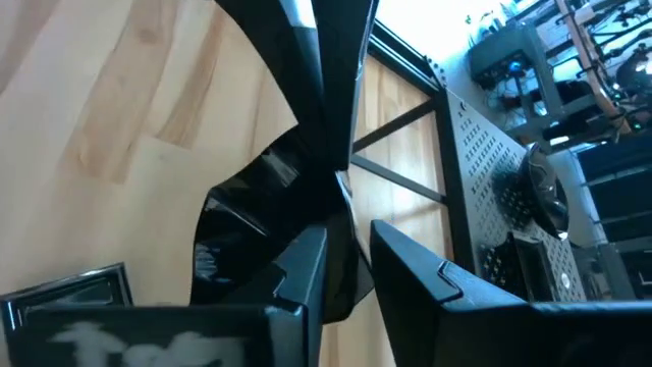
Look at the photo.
> How far is the spot at (x=635, y=281) to the spot at (x=515, y=55)?
1) 198 cm
2) 911 cm
3) 329 cm
4) 548 cm
1
> Checking: how far is the spot at (x=421, y=249) from my camera right now?
1) 8 cm
2) 12 cm
1
> What's the distance between the spot at (x=188, y=191) and the spot at (x=343, y=40)?
1) 23 cm
2) 7 cm
3) 12 cm
4) 4 cm
1
> Taking 10 cm as the threshold, is the spot at (x=151, y=172) beyond it from the camera?
1) No
2) Yes
2
> What's the distance to the spot at (x=188, y=191) from the camera position?
1) 7 cm
2) 28 cm
3) 14 cm
2
